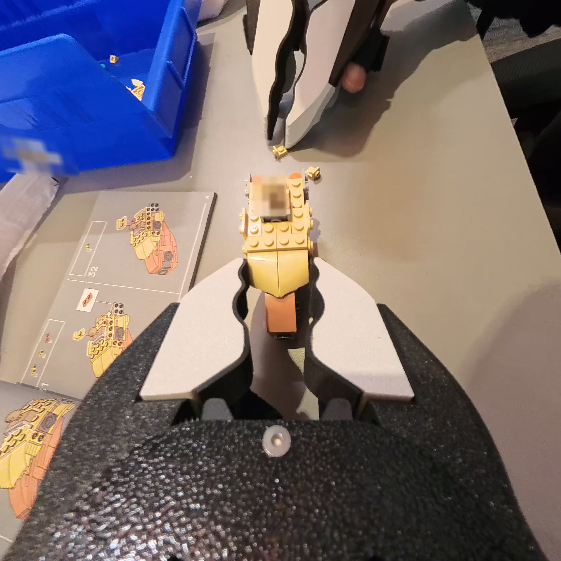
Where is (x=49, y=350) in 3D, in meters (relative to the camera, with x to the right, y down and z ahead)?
(-0.185, 0.056, 0.189)

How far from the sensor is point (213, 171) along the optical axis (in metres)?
0.221

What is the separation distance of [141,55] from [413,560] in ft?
1.527

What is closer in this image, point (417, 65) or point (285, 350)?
point (285, 350)

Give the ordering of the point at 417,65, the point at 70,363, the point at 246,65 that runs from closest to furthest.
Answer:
the point at 70,363
the point at 417,65
the point at 246,65

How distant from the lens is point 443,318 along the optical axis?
5.77 inches

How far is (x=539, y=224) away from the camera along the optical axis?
0.152m

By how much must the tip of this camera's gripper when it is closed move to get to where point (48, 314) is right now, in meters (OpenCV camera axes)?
(-0.198, 0.040, 0.059)

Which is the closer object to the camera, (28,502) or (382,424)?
(382,424)

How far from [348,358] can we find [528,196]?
0.189 m

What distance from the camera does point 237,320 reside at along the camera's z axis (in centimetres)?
8.4

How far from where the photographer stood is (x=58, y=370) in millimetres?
182

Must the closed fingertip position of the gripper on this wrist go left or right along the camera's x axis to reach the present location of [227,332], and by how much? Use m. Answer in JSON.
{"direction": "left", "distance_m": 0.017}

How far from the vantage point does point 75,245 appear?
22.6 cm

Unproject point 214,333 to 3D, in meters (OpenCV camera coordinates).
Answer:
(-0.022, 0.018, 0.079)

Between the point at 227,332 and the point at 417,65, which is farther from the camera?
the point at 417,65

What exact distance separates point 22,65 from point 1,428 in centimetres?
22.5

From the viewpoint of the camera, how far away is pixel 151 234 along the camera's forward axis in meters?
0.208

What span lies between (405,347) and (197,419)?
0.217ft

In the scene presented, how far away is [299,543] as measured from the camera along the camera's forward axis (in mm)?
37

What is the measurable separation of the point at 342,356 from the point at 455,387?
3.0 centimetres

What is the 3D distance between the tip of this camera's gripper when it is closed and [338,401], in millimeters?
94

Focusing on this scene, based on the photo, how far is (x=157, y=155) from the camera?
23.1cm

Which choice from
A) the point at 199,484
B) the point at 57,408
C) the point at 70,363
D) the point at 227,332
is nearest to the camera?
the point at 199,484

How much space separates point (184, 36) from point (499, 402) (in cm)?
38.4

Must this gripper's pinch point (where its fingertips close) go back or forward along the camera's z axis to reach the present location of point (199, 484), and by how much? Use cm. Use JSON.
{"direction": "back", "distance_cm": 10.0}

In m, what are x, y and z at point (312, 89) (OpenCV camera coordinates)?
(0.024, -0.140, 0.173)
